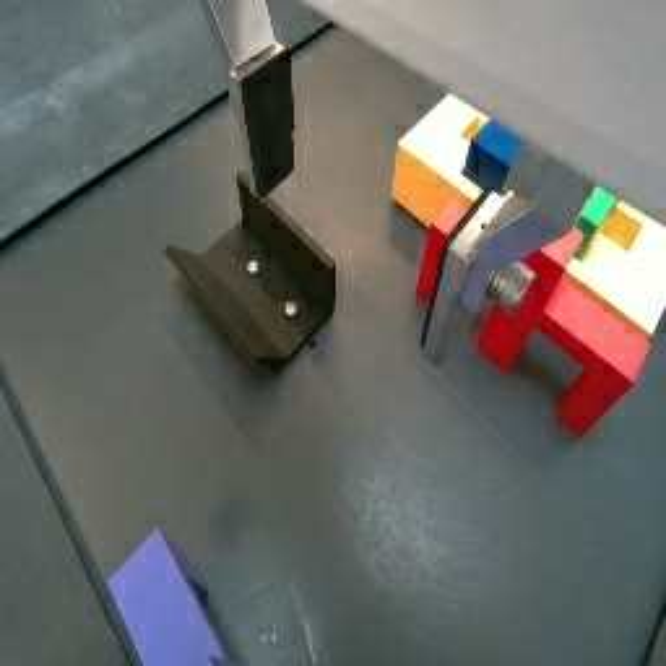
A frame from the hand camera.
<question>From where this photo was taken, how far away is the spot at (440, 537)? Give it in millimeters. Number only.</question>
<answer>279</answer>
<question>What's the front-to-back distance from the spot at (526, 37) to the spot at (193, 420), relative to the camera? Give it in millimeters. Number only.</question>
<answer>258</answer>
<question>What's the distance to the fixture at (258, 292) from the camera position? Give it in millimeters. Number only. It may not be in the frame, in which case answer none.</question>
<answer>360</answer>
